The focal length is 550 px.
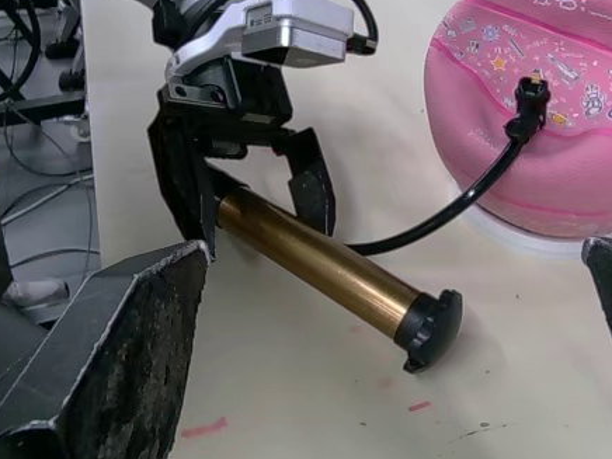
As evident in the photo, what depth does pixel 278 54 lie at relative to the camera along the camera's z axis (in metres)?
0.25

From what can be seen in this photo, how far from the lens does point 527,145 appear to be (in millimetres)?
287

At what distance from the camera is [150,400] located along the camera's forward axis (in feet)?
0.24

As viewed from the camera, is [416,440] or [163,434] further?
[416,440]

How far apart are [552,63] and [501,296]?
13.8 centimetres

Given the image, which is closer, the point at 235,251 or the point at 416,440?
the point at 416,440

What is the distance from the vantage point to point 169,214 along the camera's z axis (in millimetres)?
350

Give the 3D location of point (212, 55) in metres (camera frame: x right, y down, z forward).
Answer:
(-0.045, -0.084, 0.269)

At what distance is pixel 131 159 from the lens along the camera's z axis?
39.4cm

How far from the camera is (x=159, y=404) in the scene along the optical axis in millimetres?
77

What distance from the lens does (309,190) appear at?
1.093 feet

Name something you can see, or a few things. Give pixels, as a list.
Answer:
- needle [529,100]

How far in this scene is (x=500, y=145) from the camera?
29.6 centimetres

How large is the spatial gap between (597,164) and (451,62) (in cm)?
11.3

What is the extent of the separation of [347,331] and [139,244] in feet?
0.44

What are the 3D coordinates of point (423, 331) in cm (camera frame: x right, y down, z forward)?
(5.3, 4.6, 24.6)

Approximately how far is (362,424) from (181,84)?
7.25 inches
